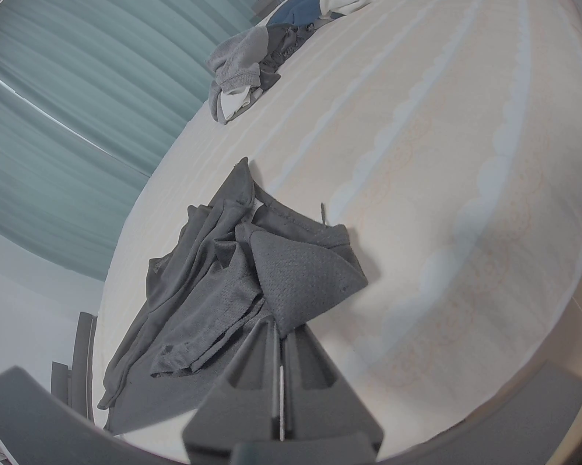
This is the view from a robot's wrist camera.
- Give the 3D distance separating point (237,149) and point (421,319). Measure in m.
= 0.304
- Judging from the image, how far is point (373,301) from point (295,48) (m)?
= 0.547
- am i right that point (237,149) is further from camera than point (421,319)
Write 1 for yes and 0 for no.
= 1
